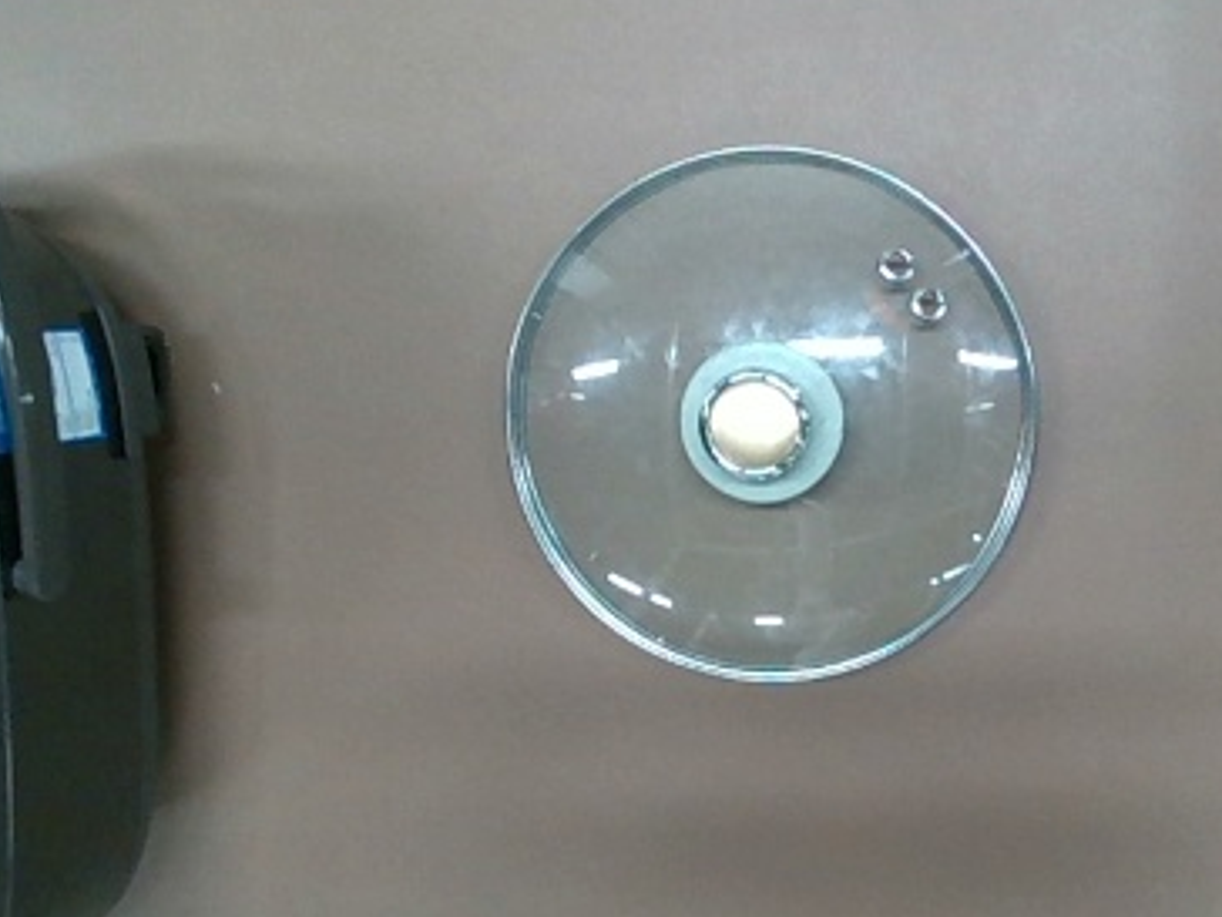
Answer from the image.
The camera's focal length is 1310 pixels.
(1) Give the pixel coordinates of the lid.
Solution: column 706, row 565
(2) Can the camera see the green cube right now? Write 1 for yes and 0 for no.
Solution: 0
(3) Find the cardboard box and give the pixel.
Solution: This photo doesn't show any cardboard box.
